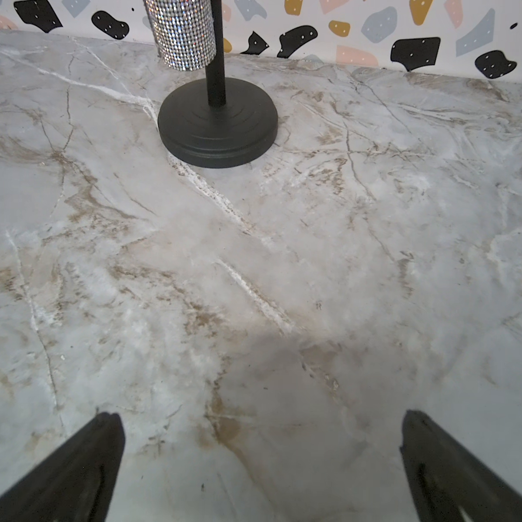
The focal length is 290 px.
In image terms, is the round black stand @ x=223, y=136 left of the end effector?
Yes

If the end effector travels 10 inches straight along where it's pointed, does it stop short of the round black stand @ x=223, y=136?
No

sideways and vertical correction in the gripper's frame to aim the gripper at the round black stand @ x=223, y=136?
1.4 inches to the left; 2.5 inches up

